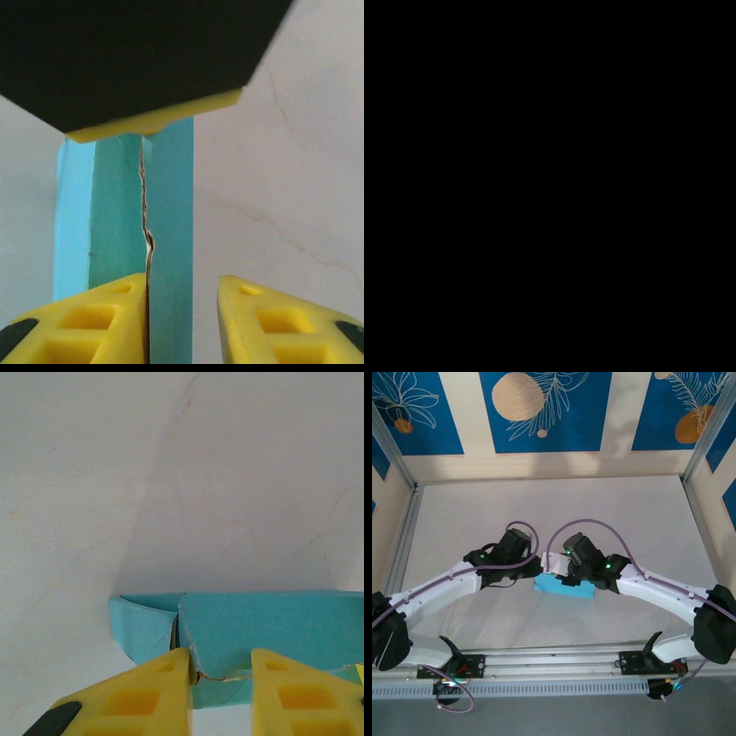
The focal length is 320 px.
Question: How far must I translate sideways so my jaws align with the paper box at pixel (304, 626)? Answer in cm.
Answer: 3.3cm to the right.

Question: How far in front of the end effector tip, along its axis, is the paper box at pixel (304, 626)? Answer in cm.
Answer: 2.9cm.

